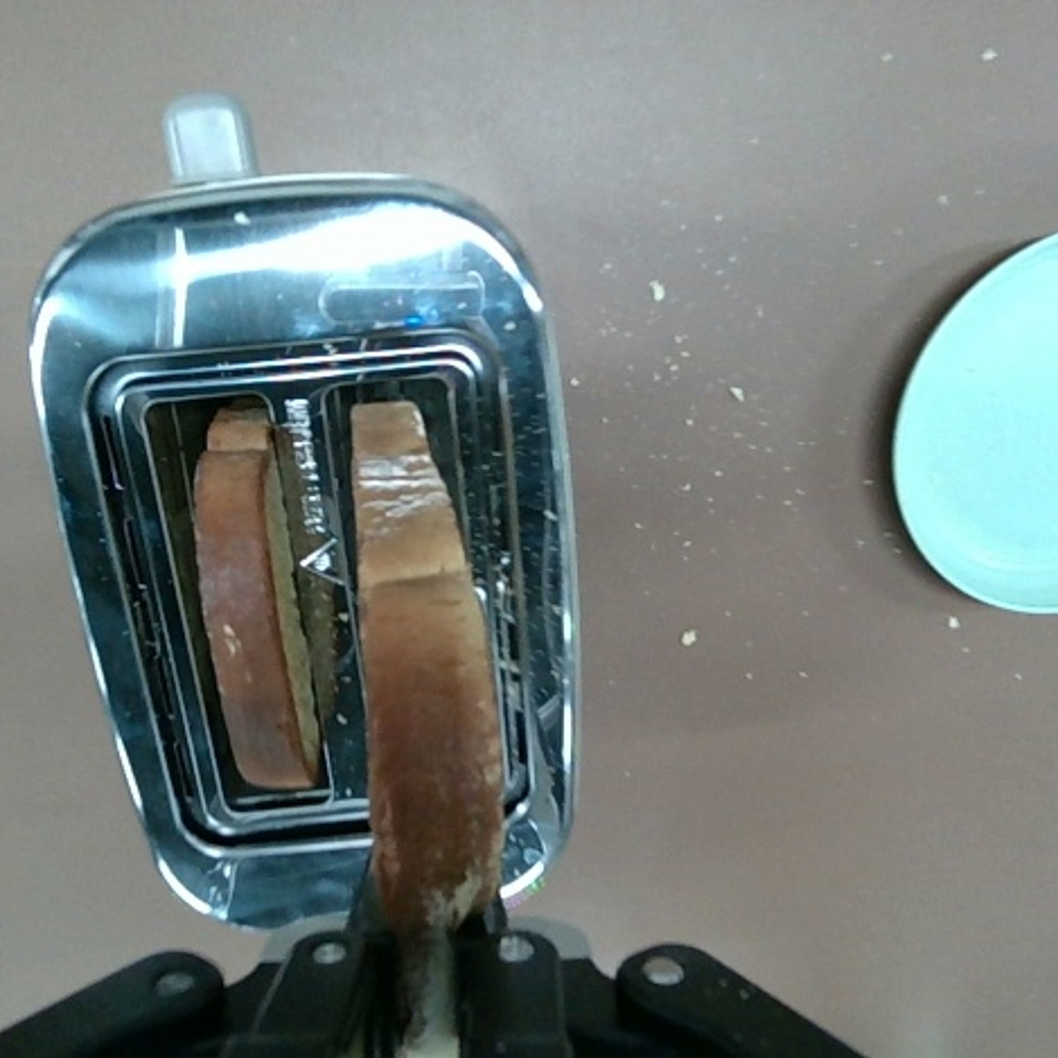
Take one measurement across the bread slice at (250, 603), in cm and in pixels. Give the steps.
True span ≈ 10.6 cm
Endpoints: (219, 414), (281, 788)
Span in the image = √((281 − 219)² + (788 − 414)²) = 379 px
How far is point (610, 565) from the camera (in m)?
0.461
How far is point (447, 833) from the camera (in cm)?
11.7
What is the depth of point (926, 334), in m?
0.432
